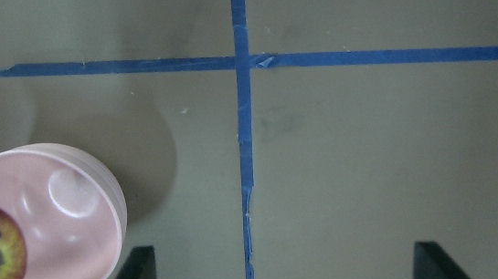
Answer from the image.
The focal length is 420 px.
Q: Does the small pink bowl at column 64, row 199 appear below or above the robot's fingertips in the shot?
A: Above
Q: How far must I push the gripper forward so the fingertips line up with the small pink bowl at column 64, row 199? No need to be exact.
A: Roughly 7 inches
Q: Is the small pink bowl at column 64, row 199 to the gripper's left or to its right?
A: Left
